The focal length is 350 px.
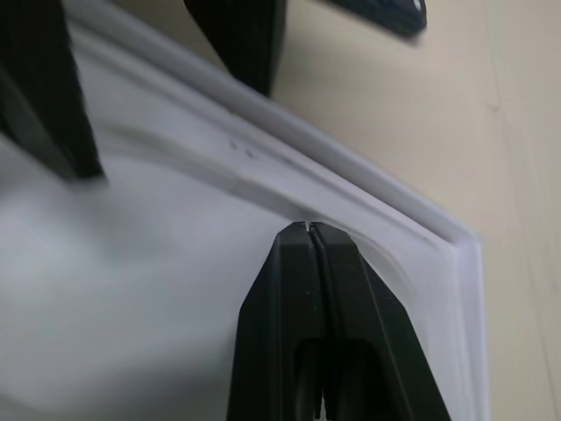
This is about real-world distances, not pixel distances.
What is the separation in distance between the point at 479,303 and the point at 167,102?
0.123 m

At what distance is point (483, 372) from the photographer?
12.1 cm

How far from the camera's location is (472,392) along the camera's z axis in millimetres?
113

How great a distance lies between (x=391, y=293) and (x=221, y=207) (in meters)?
0.046

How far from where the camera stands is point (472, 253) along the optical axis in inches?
5.10

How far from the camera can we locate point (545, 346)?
0.178m

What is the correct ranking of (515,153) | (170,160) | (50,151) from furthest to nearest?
(515,153), (170,160), (50,151)

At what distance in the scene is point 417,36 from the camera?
0.186m

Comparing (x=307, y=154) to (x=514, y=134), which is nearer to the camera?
(x=307, y=154)

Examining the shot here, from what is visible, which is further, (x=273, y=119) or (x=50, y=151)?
(x=273, y=119)

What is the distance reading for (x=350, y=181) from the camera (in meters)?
0.105

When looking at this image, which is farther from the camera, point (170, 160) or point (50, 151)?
point (170, 160)

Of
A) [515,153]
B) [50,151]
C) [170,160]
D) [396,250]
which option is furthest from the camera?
[515,153]

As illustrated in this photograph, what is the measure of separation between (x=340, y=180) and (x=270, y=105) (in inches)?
1.19

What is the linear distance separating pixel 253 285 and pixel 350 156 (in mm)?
57

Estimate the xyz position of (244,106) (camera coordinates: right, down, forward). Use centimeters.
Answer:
(-0.9, -2.8, 9.5)

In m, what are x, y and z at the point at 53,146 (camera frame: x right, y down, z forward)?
(-0.039, -0.011, 0.061)

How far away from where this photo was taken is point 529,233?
7.92 inches

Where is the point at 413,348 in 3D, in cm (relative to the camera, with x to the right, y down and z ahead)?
(2.3, 2.3, 5.8)

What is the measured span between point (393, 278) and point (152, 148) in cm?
8.3

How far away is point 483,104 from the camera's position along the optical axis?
210 mm

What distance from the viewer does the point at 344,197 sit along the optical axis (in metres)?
0.106

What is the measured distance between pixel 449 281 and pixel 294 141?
0.243ft
